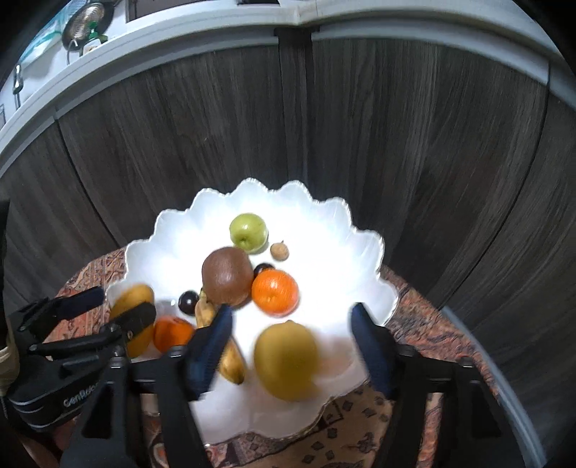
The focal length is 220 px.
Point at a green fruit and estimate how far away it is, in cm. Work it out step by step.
Position in the image: (248, 231)
Edges: (231, 222), (266, 242)
Size in pixels = sqrt((266 - 231)**2 + (242 - 222)**2) = 40 px
Physical size ~ 4.8 cm
Distance from the camera = focal length * physical size / size in pixels = 220 * 4.8 / 40 = 26.4 cm
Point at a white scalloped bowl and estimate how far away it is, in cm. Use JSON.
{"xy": [333, 262], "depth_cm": 23.6}
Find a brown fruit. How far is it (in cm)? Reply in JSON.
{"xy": [226, 270], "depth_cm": 20.8}
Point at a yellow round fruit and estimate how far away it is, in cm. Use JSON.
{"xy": [287, 359], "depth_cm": 15.5}
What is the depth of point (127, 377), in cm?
5.0
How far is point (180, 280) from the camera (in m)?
0.248
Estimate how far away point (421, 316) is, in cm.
21.1
